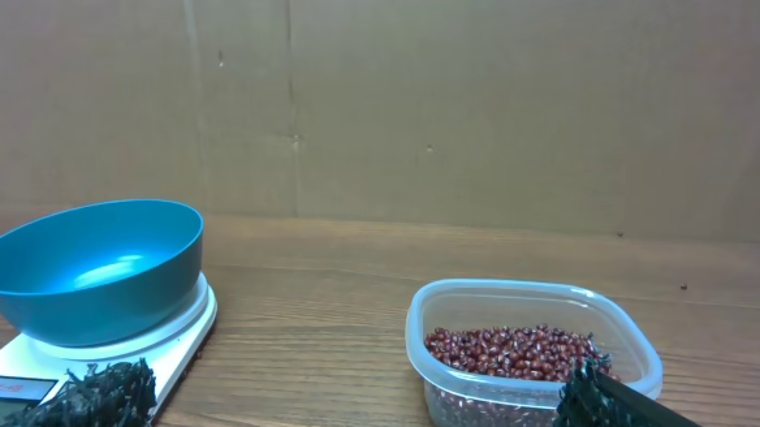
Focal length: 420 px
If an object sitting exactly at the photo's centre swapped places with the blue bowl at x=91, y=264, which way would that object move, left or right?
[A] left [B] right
A
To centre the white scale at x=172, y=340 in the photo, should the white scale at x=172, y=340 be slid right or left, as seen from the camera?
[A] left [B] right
B
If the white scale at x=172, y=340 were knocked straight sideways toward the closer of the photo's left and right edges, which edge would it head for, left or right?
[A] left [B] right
A
